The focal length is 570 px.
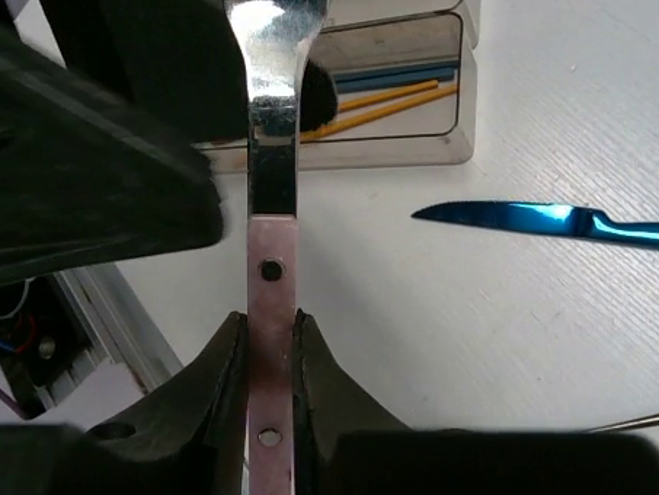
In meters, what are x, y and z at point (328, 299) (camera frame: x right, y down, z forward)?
(-0.001, 0.038, 0.415)

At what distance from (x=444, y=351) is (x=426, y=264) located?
0.06 metres

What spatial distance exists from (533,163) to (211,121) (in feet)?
0.91

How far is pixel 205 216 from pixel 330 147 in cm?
34.7

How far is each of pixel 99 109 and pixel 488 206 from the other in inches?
12.82

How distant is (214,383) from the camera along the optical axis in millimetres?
93

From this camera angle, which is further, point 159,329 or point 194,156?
point 159,329

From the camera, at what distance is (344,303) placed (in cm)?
41.0

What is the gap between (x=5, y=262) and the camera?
0.326 ft

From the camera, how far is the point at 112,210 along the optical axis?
9.5 centimetres

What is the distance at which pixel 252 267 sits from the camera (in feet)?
0.42

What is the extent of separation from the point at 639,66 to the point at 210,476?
38.7cm

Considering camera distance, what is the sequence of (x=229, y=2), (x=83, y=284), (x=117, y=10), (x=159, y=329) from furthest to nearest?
(x=83, y=284), (x=159, y=329), (x=117, y=10), (x=229, y=2)

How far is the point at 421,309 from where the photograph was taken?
1.273ft

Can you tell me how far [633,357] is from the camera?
337mm

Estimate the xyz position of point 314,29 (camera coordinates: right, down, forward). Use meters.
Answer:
(-0.003, -0.046, 0.122)

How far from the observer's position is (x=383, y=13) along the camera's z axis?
1.426 feet

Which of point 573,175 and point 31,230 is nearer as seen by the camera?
point 31,230

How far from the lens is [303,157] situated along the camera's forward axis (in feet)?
1.44

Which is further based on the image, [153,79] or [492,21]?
[492,21]

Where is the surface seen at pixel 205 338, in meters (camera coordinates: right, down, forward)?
(-0.099, 0.073, 0.450)

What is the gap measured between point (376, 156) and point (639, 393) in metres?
0.23

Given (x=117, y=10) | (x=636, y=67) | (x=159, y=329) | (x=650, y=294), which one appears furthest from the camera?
(x=159, y=329)
